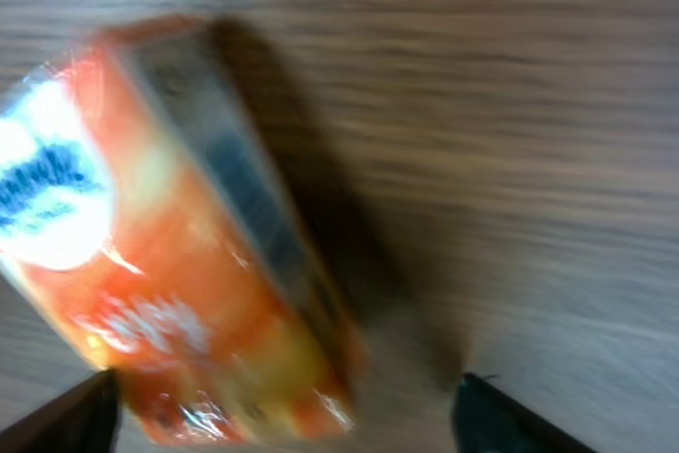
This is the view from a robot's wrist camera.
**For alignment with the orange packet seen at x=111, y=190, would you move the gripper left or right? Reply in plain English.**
Measured against the claw, the orange packet seen at x=111, y=190 lies left.

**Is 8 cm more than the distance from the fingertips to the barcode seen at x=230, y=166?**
yes

